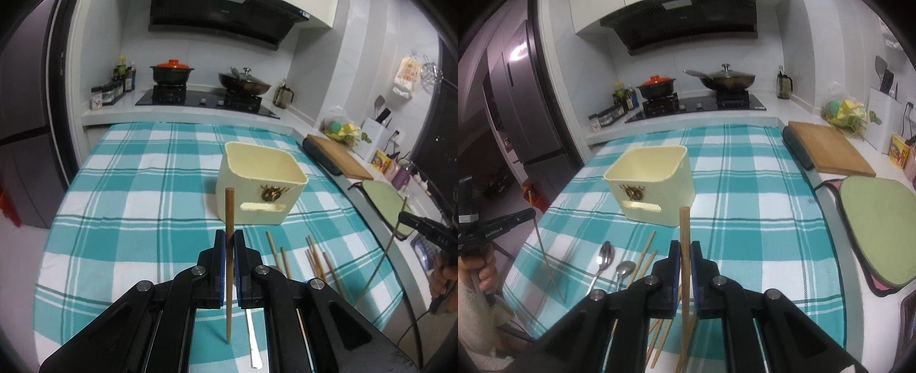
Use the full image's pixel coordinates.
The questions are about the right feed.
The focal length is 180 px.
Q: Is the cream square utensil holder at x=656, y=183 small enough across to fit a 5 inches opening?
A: No.
